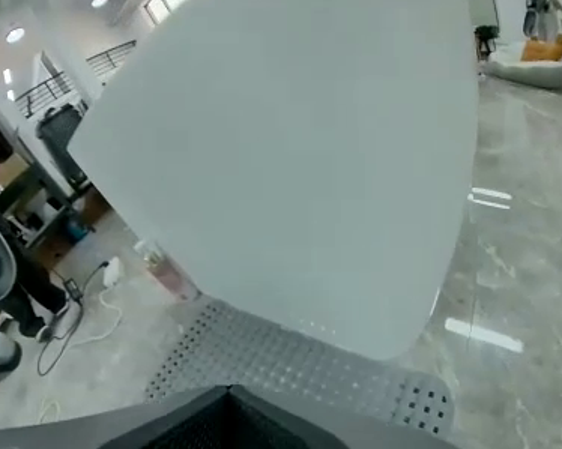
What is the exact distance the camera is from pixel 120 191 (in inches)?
17.63

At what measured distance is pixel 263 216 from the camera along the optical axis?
0.30 meters

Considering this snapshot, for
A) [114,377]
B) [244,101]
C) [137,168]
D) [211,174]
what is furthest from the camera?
[114,377]

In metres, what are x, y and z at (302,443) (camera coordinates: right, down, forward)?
(0.010, 0.066, 0.051)

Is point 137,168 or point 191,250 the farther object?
point 191,250

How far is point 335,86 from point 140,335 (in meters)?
0.81

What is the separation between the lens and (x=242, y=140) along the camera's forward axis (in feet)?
0.76

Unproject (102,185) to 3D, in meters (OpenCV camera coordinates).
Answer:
(-0.438, -0.120, 0.474)

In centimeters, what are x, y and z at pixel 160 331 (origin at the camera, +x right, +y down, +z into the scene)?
(-37.8, 33.1, 59.5)

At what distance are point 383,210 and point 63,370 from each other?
117.3 centimetres

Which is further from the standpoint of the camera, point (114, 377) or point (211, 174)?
point (114, 377)

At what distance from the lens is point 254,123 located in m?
0.21

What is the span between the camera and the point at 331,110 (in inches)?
7.00

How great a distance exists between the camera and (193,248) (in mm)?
469

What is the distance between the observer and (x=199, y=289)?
669mm

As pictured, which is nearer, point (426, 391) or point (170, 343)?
point (426, 391)

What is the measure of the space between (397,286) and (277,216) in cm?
17.0

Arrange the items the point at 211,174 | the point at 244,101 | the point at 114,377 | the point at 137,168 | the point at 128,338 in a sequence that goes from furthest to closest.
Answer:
1. the point at 128,338
2. the point at 114,377
3. the point at 137,168
4. the point at 211,174
5. the point at 244,101

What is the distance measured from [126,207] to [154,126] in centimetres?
33.3

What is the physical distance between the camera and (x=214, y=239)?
1.300 feet

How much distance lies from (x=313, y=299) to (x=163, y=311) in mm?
565

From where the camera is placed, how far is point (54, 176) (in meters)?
1.79

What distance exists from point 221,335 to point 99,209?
239.6cm
